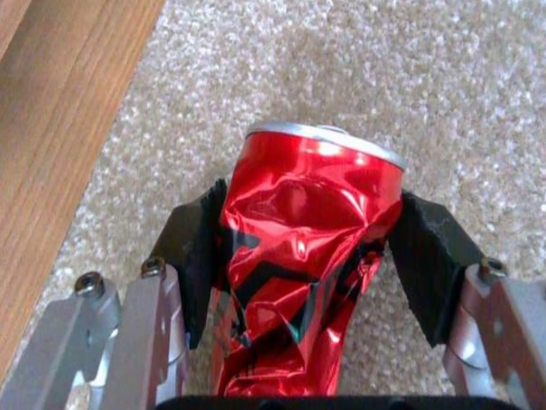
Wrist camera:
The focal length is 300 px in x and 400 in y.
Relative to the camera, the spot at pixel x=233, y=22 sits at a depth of 16 cm.
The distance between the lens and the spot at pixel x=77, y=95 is 14 cm.
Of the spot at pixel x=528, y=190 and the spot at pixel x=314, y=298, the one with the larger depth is the spot at pixel x=528, y=190.
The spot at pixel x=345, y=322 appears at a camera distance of 10 cm.
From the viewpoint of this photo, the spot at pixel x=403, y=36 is 14 cm away.
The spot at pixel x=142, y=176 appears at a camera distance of 15 cm.
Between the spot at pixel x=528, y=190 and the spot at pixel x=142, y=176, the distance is 18 cm.
